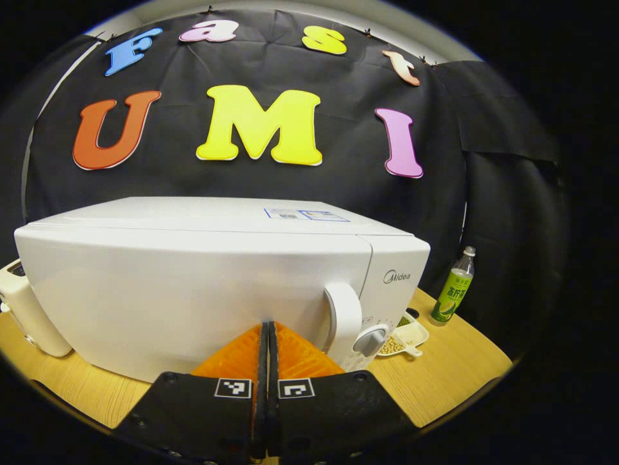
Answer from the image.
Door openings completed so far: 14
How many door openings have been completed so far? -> 14 door openings
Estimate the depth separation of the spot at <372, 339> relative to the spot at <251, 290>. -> approximately 1.8 inches
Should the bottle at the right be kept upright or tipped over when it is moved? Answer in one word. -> Upright
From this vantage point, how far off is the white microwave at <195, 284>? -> approximately 4.0 inches
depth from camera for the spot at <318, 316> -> approximately 5.4 inches
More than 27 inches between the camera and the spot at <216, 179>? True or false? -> false
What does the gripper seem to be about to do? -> Open the appliance door
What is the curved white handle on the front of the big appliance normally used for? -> It is used to pull the door open.
